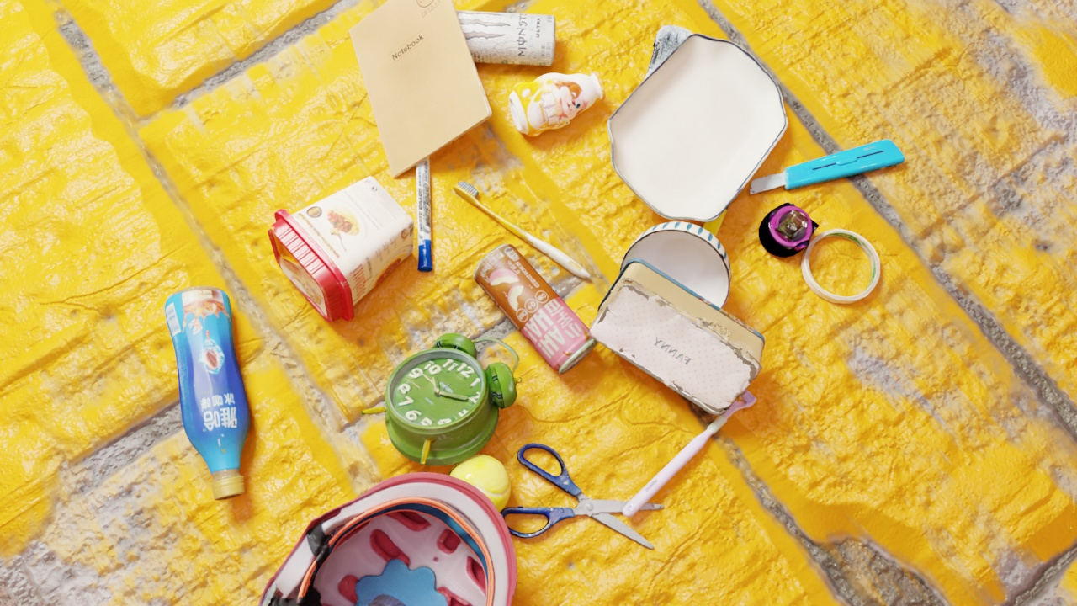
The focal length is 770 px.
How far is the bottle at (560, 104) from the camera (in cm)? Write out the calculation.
Edge pixels: (510, 115), (600, 84)
Physical size across the line of sight ≈ 11.1 cm
Apparent size = √((600 − 510)² + (115 − 84)²) = 95 px
Depth = focal length × physical size / apparent size = 770 × 11.1 / 95 = 90.0 cm
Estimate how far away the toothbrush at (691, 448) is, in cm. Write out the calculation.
Edge pixels: (624, 514), (751, 394)
Physical size across the line of sight ≈ 18.3 cm
Apparent size = √((751 − 624)² + (514 − 394)²) = 175 px
Depth = focal length × physical size / apparent size = 770 × 18.3 / 175 = 80.5 cm
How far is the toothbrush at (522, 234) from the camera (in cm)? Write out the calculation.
Edge pixels: (456, 184), (591, 280)
Physical size across the line of sight ≈ 18.8 cm
Apparent size = √((591 − 456)² + (280 − 184)²) = 166 px
Depth = focal length × physical size / apparent size = 770 × 18.8 / 166 = 87.2 cm
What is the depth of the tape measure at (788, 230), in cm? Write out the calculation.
Edge pixels: (765, 249), (806, 211)
Physical size across the line of sight ≈ 6.2 cm
Apparent size = √((806 − 765)² + (249 − 211)²) = 56 px
Depth = focal length × physical size / apparent size = 770 × 6.2 / 56 = 85.2 cm
